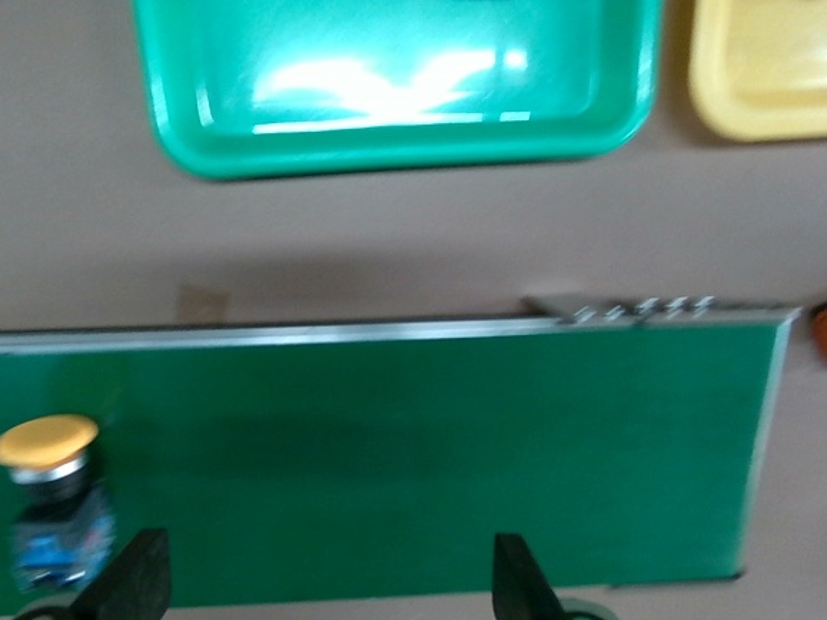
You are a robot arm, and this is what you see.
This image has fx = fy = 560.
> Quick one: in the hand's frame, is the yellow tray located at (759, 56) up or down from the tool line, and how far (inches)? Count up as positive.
+7.8
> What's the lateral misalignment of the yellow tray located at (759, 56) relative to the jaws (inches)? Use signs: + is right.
+8.6
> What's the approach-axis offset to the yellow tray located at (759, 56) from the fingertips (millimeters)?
152
